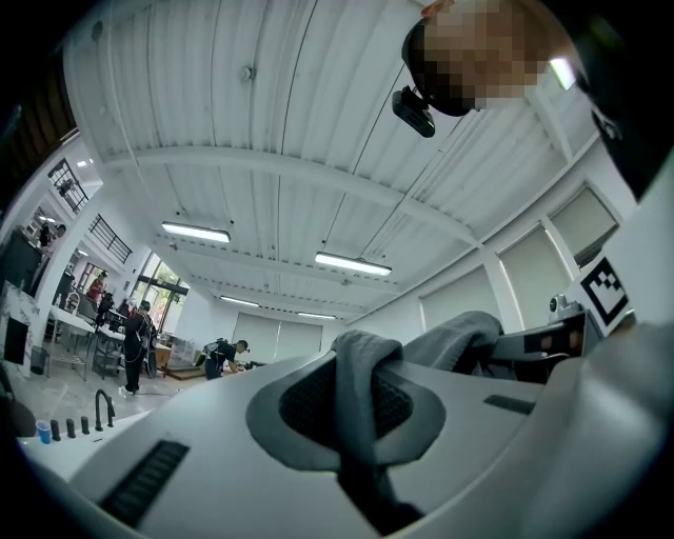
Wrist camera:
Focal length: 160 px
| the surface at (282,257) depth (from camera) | 2.825 meters |
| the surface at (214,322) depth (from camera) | 4.163 meters |
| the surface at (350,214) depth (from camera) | 1.933 meters |
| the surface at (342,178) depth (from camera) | 1.403 meters |
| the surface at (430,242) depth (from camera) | 2.260 meters |
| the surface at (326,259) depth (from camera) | 2.186 meters |
